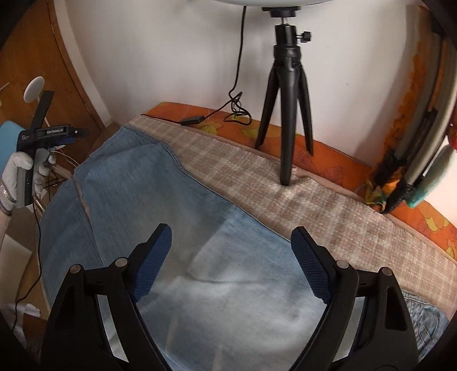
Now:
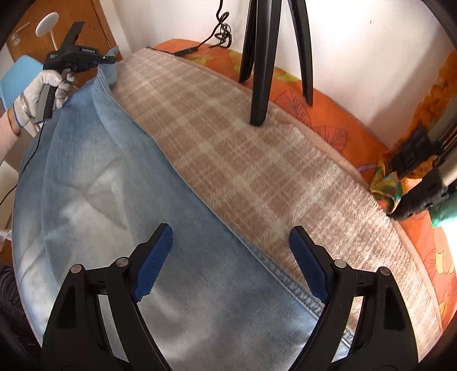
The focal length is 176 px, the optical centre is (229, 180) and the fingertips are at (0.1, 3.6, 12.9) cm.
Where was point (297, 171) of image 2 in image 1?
[321, 208]
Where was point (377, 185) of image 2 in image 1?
[370, 198]
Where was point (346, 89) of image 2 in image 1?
[334, 135]
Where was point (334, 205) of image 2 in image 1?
[348, 220]
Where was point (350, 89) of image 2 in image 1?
[337, 134]
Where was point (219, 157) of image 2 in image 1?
[272, 213]
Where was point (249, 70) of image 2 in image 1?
[263, 138]
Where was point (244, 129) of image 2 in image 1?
[281, 190]
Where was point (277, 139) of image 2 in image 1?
[303, 191]
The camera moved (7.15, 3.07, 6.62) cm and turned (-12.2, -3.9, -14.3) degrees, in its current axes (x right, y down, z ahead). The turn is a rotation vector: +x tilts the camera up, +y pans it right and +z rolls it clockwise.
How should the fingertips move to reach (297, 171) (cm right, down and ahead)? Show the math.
Match in image 1: (321, 208)
Lens distortion: too large to triangulate
Estimated depth ≈ 13.5 cm
Right of the camera ≈ 5.6 cm
Down from the camera ≈ -0.7 cm
Offset = (right, down, depth) - fingertips = (5.6, -0.7, 13.5) - (0.1, 3.6, 12.9) = (5.5, -4.3, 0.6) cm
Would the fingertips close on that exact spot? no
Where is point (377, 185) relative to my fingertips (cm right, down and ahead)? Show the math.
Match in image 1: (370, 198)
Lens distortion: too large to triangulate
Estimated depth ≈ 11.4 cm
Right of the camera ≈ 13.1 cm
Down from the camera ≈ 0.4 cm
Offset = (right, down, depth) - fingertips = (13.1, 0.4, 11.4) - (0.1, 3.6, 12.9) = (13.0, -3.2, -1.5) cm
Would the fingertips close on that exact spot? no
